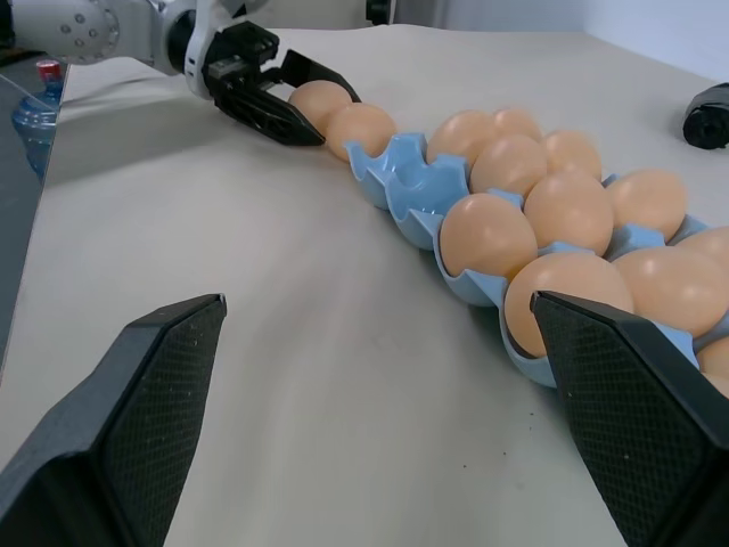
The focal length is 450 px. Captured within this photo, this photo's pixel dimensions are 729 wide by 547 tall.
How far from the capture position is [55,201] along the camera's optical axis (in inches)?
9.94

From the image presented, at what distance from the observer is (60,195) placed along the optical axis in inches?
10.15

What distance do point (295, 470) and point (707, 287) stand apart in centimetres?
17.1

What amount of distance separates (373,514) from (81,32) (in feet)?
1.086

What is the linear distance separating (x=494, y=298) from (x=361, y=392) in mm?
65

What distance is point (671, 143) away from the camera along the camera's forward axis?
1.380 ft

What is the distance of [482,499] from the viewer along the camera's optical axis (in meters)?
0.146

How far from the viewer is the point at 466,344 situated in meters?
0.199

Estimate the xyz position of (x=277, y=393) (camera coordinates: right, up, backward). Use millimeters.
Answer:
(-31, -46, -171)

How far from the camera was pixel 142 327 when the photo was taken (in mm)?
74

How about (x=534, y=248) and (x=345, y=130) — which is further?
(x=345, y=130)

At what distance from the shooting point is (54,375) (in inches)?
6.63

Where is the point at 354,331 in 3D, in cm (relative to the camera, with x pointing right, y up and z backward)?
(-0.1, -2.6, -20.0)

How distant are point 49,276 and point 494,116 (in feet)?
0.875

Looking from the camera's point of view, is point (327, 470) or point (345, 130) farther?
point (345, 130)

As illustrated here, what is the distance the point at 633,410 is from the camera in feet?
0.221

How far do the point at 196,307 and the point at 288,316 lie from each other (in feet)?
0.388

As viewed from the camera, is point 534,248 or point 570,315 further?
point 534,248

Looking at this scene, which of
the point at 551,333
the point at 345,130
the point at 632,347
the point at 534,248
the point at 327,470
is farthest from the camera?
the point at 345,130

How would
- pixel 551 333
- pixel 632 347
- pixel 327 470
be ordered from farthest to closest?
pixel 327 470 → pixel 551 333 → pixel 632 347

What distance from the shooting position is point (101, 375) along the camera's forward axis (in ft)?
0.209

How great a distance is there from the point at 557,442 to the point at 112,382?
0.156m

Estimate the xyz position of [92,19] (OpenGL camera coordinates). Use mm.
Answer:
(-172, 164, -289)
